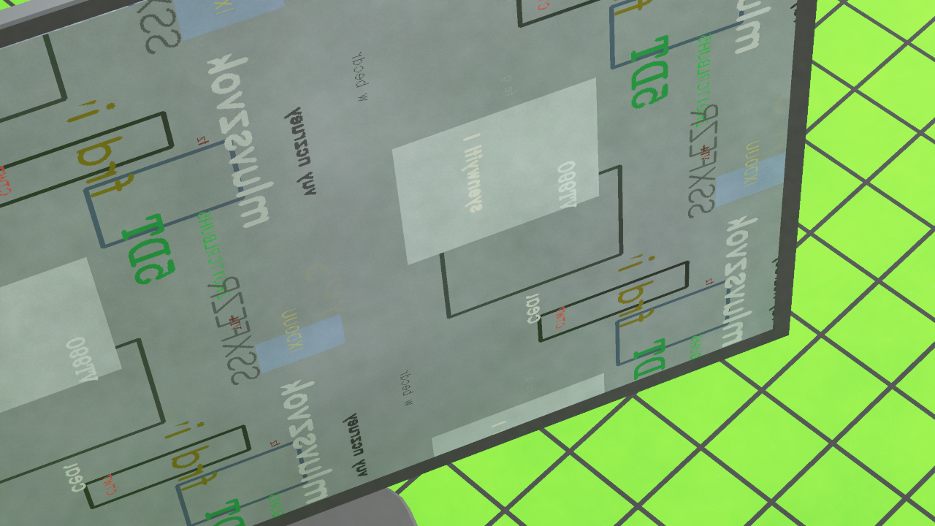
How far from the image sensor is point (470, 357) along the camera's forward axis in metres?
0.994

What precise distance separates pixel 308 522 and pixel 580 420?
0.496 feet

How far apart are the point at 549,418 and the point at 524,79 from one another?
233 millimetres

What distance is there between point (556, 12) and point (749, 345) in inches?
10.91

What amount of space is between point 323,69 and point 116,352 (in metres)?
0.151

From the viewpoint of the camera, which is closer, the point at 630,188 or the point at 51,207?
the point at 51,207

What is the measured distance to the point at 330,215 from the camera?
885mm

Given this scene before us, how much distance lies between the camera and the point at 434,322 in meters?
0.964

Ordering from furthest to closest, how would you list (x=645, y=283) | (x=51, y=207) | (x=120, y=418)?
(x=645, y=283), (x=120, y=418), (x=51, y=207)

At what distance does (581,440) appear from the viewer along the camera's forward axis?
1223mm

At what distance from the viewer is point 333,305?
92.8cm

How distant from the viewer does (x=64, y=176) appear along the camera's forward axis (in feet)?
2.665

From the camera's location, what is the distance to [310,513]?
3.409 ft

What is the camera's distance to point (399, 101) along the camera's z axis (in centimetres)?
85.1

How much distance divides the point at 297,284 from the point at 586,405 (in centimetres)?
19.9

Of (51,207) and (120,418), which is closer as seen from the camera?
(51,207)

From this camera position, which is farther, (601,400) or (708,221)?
(601,400)

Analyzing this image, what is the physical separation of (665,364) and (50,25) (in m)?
0.393

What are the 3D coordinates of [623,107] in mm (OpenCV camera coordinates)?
(59, -59, 904)

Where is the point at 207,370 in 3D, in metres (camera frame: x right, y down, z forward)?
(-0.101, 0.042, 0.929)

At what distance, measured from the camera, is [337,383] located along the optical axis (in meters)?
0.970

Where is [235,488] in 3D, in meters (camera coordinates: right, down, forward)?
(-0.097, 0.095, 1.000)

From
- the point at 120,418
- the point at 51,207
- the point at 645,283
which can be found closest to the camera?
the point at 51,207
